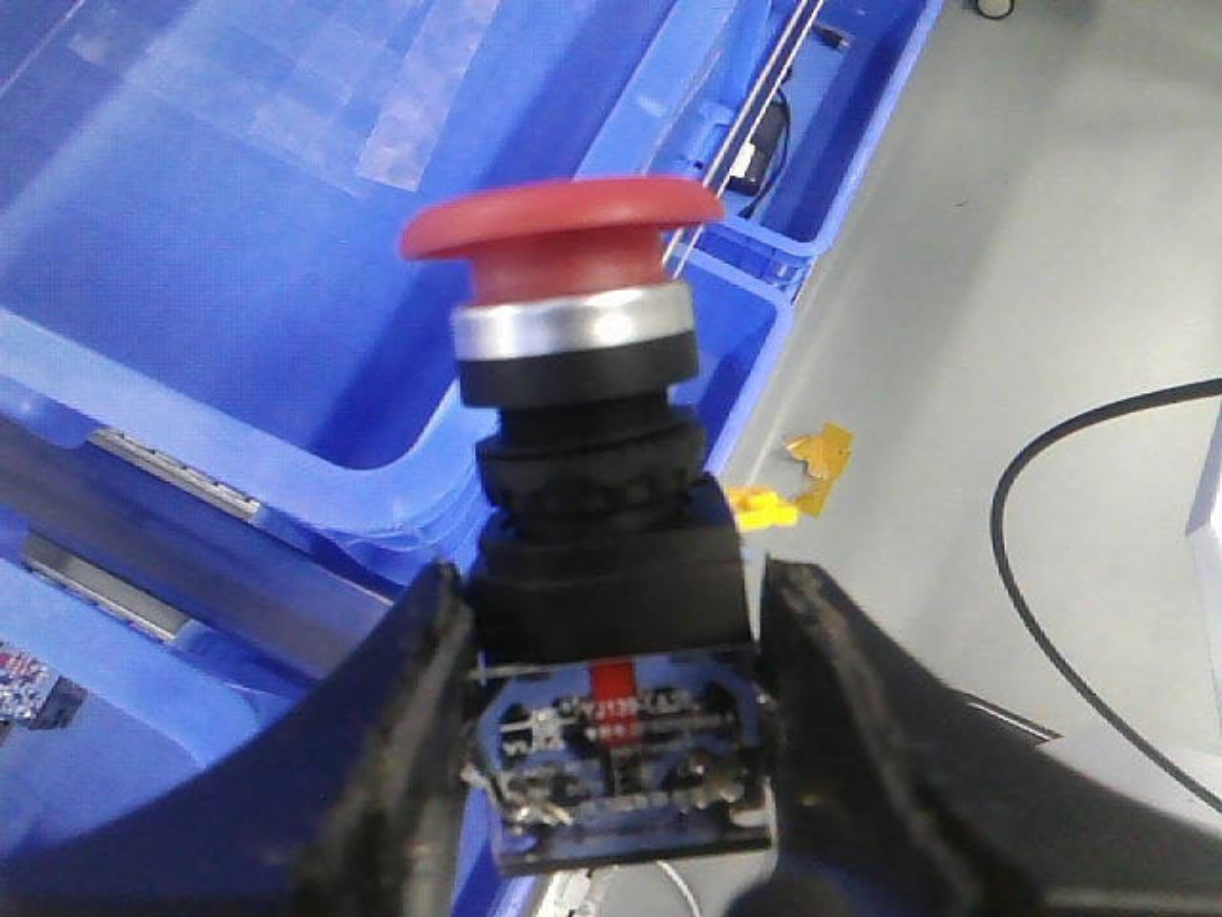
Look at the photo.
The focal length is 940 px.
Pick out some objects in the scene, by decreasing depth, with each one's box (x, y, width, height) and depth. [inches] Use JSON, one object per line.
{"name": "yellow plastic part", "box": [787, 422, 66, 94], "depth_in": 42.8}
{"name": "blue plastic bin", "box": [0, 0, 792, 581], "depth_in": 16.8}

